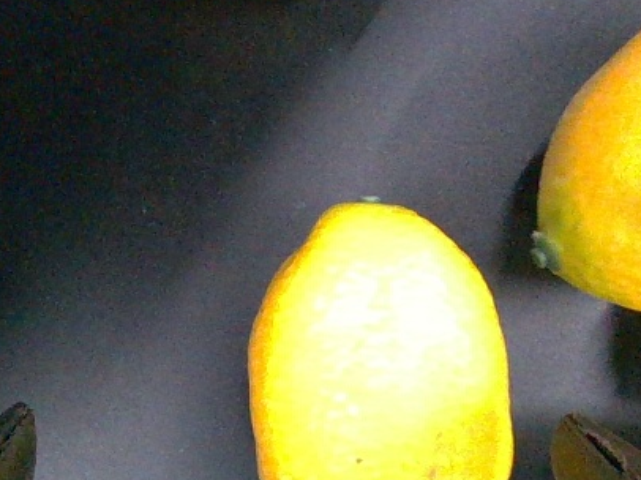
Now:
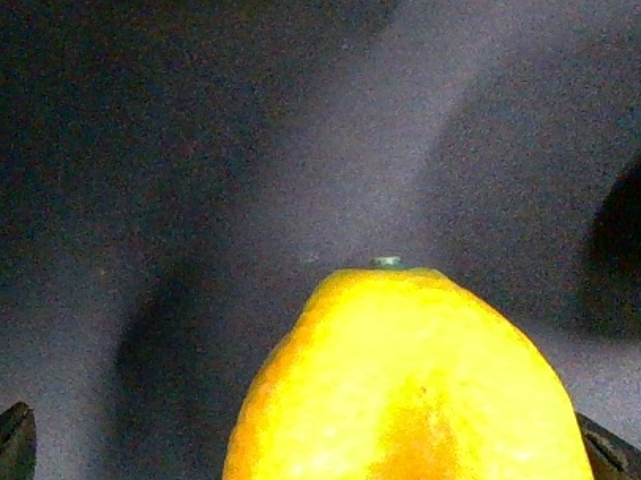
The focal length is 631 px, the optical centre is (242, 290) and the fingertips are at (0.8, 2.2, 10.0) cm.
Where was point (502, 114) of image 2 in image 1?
[444, 107]
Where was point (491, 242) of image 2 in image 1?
[438, 201]
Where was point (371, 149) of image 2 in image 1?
[349, 130]
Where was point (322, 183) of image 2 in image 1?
[313, 155]
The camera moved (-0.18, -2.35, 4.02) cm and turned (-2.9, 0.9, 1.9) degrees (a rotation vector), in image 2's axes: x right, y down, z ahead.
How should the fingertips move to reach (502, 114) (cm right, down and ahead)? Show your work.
Match in image 1: (444, 107)
Lens distortion: small
Corrected for the turn = (444, 107) rotated by (2.9, -0.9, -1.9) degrees = (430, 66)
Shift in x = 430 − 502 = -72 px
Pixels from centre = 430 − 242 = 188 px
Depth = (focal length × move right − pixels from centre × move ahead) / shift = (631 × (-0.18) − 188 × 4.02) / (-72) = (-113.58 − 755.76) / (-72) = -869.34 / (-72) = 12.1 cm
Right of the camera = (x − centre x) × depth / focal length = (502 − 242) × 12.1 / 631 = 5.0 cm
Down from the camera = (y − centre y) × depth / focal length = (114 − 290) × 12.1 / 631 = -3.4 cm
Offset = (right, down, depth) − fingertips = (5.0, -3.4, 12.1) − (0.8, 2.2, 10.0) = (4.2, -5.6, 2.1) cm
Is that point where the fingertips would close? no
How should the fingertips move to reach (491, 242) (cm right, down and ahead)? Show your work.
Match in image 1: (438, 201)
Lens distortion: small
Corrected for the turn = (438, 201) rotated by (2.9, -0.9, -1.9) degrees = (425, 162)
Shift in y = 162 − 242 = -80 px
Pixels from centre = 162 − 290 = -128 px
Depth = (focal length × move down − pixels from centre × move ahead) / shift = (631 × (-2.35) − (-128) × 4.02) / (-80) = (-1482.85 − (-514.56)) / (-80) = -968.29 / (-80) = 12.1 cm
Right of the camera = (x − centre x) × depth / focal length = (491 − 242) × 12.1 / 631 = 4.8 cm
Down from the camera = (y − centre y) × depth / focal length = (242 − 290) × 12.1 / 631 = -0.9 cm
Offset = (right, down, depth) − fingertips = (4.8, -0.9, 12.1) − (0.8, 2.2, 10.0) = (4.0, -3.1, 2.1) cm
Is that point where the fingertips would close? no
